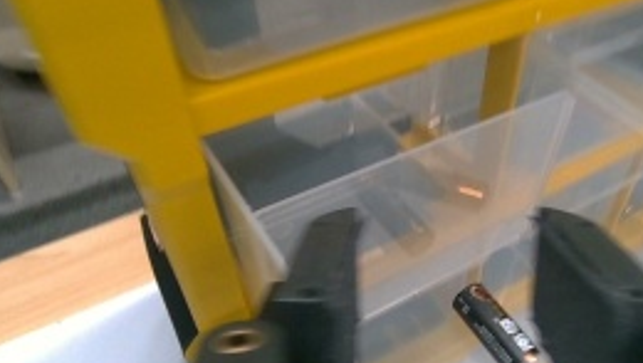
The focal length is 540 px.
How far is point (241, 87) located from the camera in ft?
0.464

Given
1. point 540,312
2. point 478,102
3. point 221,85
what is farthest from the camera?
point 478,102

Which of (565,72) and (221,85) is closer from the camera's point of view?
(221,85)

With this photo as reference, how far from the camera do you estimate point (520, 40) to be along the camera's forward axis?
0.184 metres

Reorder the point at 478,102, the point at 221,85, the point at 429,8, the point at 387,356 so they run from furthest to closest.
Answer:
the point at 387,356 > the point at 478,102 > the point at 429,8 > the point at 221,85

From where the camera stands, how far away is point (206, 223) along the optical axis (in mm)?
155

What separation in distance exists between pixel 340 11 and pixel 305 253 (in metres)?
0.082

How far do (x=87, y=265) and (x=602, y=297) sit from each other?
39.5 centimetres

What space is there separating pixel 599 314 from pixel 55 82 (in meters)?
0.110

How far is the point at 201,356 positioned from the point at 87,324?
315mm

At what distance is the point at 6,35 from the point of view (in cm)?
118.9

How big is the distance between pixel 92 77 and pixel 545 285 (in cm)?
9.9

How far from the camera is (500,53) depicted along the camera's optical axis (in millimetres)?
195

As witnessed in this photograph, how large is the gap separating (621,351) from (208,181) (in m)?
0.108

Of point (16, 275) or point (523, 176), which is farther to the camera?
point (16, 275)

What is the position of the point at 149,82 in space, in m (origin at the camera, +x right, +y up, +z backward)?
(-0.037, 0.021, -0.124)

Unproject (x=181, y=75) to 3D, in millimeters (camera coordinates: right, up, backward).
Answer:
(-33, 26, -138)

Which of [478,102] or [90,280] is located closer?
[478,102]

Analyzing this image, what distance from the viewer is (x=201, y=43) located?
0.445ft

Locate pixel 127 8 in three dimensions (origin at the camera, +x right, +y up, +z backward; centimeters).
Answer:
(-3.8, 3.4, -11.4)

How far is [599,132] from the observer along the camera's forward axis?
0.564 ft

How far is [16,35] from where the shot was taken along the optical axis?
3.925 ft

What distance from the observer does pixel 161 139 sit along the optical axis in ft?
0.438
